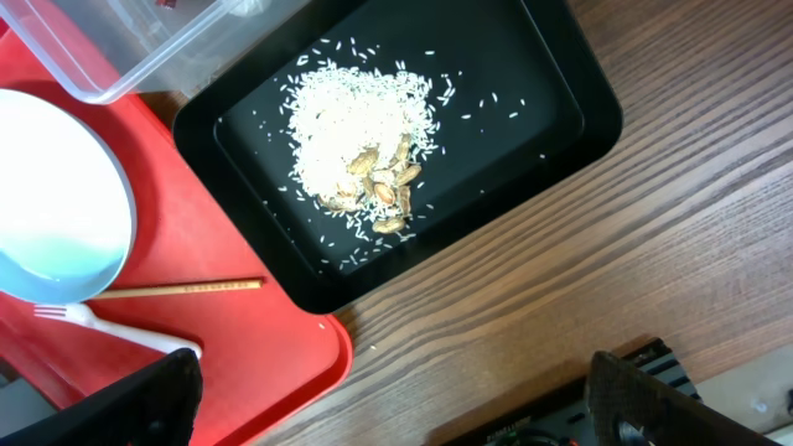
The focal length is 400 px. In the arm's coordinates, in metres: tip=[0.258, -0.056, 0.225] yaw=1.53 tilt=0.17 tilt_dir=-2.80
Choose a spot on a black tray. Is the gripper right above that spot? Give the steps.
Black tray: at (508, 41)
Going straight down, the gripper lands at: (413, 187)
Error right in the image ≈ 0.066 m
Error up in the image ≈ 0.107 m
Image right, in the arm's axes = (cos(yaw), sin(yaw)) = (cos(1.53), sin(1.53)) = (0.041, 0.999)
Image up, in the arm's axes = (-sin(yaw), cos(yaw)) = (-0.999, 0.041)
Move = error right × image right + error up × image up = 0.066 × (0.041, 0.999) + 0.107 × (-0.999, 0.041) = (-0.104, 0.070) m
New position = tip + move = (0.258, -0.056) + (-0.104, 0.070) = (0.154, 0.014) m
Length of the move = √((-0.104)² + 0.070²) = 0.125 m
Lined up (within 0.02 m)? 0.125 ≥ 0.02, so no
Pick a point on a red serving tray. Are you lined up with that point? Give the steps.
Red serving tray: at (276, 359)
Going straight down, the gripper lands at: (413, 187)
Error right in the image ≈ -0.125 m
Error up in the image ≈ -0.169 m
Image right, in the arm's axes = (cos(yaw), sin(yaw)) = (cos(1.53), sin(1.53)) = (0.041, 0.999)
Image up, in the arm's axes = (-sin(yaw), cos(yaw)) = (-0.999, 0.041)
Move = error right × image right + error up × image up = -0.125 × (0.041, 0.999) + (-0.169) × (-0.999, 0.041) = (0.164, -0.132) m
New position = tip + move = (0.258, -0.056) + (0.164, -0.132) = (0.422, -0.188) m
Length of the move = √(0.164² + (-0.132)²) = 0.211 m
Lined up (within 0.02 m)? 0.211 ≥ 0.02, so no
